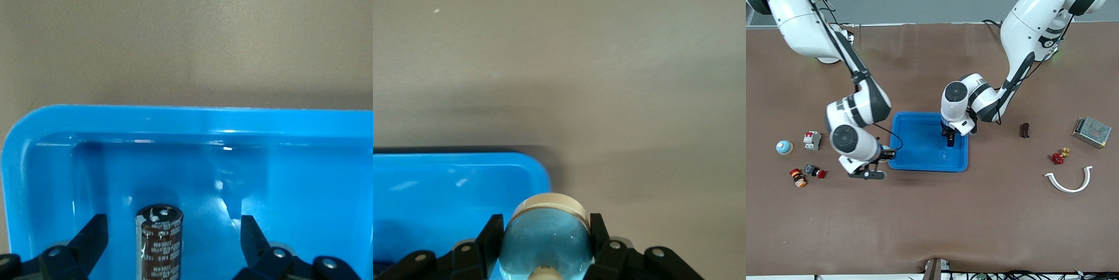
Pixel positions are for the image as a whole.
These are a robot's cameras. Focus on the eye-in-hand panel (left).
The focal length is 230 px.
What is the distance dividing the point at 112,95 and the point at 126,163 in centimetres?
4.6

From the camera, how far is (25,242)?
5.20 inches

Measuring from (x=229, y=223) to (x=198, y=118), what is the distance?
0.283 ft

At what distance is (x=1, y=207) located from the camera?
160 millimetres

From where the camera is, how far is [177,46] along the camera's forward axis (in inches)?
5.63

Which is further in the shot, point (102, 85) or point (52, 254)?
point (102, 85)

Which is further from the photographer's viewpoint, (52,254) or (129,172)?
(129,172)

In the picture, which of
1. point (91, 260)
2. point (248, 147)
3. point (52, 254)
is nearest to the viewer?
point (52, 254)

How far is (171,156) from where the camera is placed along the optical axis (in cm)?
15.2

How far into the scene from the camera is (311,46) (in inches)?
5.63

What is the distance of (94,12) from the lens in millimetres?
139

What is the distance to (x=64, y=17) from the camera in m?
0.14

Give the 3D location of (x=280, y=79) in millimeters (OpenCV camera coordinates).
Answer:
(60, -41, 146)

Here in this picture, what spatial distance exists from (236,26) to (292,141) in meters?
0.08

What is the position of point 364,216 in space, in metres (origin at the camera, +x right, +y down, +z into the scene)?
(0.126, 0.053, 0.160)

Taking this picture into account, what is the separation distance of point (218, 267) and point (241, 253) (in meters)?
0.02

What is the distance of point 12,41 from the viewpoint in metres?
0.14
